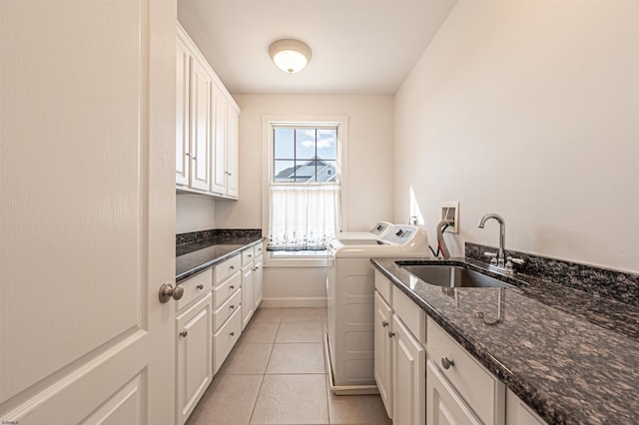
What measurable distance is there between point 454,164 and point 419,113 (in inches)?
33.2

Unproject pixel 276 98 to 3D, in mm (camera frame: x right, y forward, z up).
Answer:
(-517, 3137, 1360)

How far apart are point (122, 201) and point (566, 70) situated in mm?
1551

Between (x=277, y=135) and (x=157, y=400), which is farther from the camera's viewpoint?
(x=277, y=135)

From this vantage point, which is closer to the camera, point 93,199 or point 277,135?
point 93,199

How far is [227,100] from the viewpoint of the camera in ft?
8.66

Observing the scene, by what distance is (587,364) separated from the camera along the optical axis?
48 cm

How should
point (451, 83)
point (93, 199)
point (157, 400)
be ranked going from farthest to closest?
point (451, 83), point (157, 400), point (93, 199)

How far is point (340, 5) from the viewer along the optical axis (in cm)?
181

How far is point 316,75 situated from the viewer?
270 cm

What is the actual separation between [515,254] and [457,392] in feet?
2.69

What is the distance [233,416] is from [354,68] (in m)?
2.92

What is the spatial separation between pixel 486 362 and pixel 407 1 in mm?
2135

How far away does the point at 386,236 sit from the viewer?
7.44ft

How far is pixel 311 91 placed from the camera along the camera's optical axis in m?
3.06

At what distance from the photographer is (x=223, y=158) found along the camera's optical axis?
100 inches

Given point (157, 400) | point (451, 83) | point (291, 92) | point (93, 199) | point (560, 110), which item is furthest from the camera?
point (291, 92)

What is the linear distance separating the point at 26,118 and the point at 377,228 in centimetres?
267

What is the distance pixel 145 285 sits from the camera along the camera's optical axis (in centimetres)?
72

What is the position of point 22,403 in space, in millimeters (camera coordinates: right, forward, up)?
(-472, 418, -304)

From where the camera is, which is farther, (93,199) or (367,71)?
(367,71)

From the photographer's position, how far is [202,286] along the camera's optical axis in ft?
4.79

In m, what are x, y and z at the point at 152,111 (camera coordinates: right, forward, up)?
(-0.47, 0.74, 0.28)
